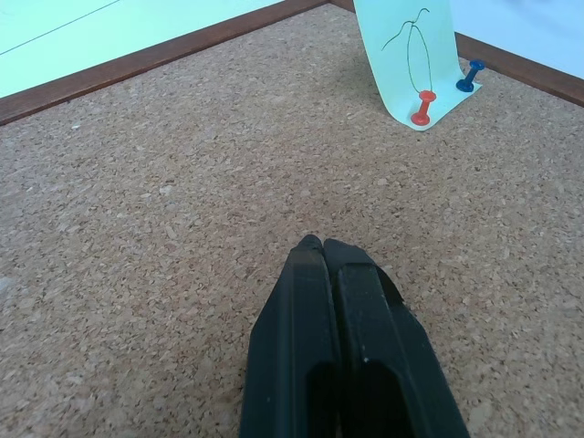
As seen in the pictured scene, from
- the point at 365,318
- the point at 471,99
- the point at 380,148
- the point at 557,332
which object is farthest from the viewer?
the point at 471,99

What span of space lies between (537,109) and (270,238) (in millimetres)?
133

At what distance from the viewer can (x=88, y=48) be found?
0.709 ft

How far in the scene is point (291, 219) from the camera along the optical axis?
115 mm

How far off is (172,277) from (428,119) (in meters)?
0.117

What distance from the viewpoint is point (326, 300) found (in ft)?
0.223

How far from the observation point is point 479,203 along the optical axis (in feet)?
0.393

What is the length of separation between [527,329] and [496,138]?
0.081m

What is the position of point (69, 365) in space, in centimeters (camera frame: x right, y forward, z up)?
(-5.5, 8.7, -3.5)

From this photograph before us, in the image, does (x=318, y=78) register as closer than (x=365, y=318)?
No

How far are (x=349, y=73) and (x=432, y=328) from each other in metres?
0.128

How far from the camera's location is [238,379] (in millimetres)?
85

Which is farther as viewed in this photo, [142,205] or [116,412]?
[142,205]

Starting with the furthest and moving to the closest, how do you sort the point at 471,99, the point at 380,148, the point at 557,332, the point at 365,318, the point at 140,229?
the point at 471,99
the point at 380,148
the point at 140,229
the point at 557,332
the point at 365,318

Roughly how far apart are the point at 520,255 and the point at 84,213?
5.44 inches

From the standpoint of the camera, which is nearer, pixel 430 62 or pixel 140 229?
pixel 140 229

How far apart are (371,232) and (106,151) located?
10.4cm

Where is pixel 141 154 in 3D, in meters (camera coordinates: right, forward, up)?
(-0.057, 0.135, 0.026)

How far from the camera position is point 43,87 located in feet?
0.533

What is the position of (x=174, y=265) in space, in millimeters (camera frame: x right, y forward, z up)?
(-34, 105, -13)

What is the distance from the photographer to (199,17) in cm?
24.1

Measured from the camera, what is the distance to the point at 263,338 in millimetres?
68

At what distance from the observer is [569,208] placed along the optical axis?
11.8 centimetres
